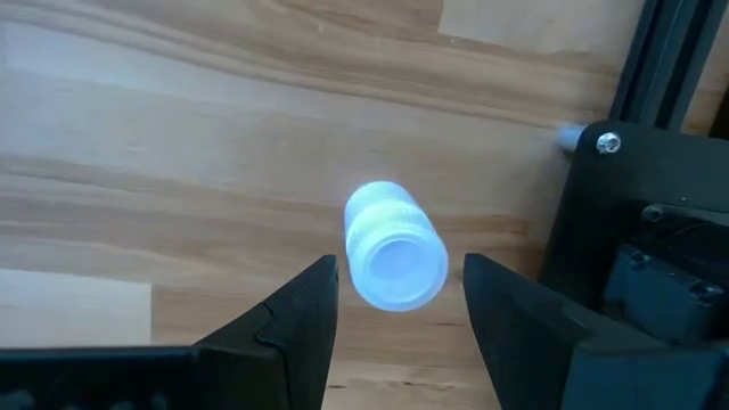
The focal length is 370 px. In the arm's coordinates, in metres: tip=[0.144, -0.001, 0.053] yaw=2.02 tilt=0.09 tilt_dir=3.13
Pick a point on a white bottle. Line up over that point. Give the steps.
White bottle: pixel (392, 246)
Spot straight below the gripper: (402, 254)
Gap right in the picture ~ -0.003 m
Gap up in the picture ~ 0.003 m
Picture right, in the arm's axes = (cos(yaw), sin(yaw)) = (cos(2.02), sin(2.02)) = (-0.434, 0.901)
Picture up, in the arm's axes = (-sin(yaw), cos(yaw)) = (-0.901, -0.434)
Move = gap right * picture right + gap up * picture up = -0.003 * (-0.434, 0.901) + 0.003 * (-0.901, -0.434) = (-0.001, -0.004) m
New position = tip + move = (0.144, -0.001) + (-0.001, -0.004) = (0.143, -0.005) m
Distance to move = sqrt((-0.001)**2 + (-0.004)**2) = 0.004 m
Lined up already (within 0.02 m)? 0.004 < 0.02, so yes
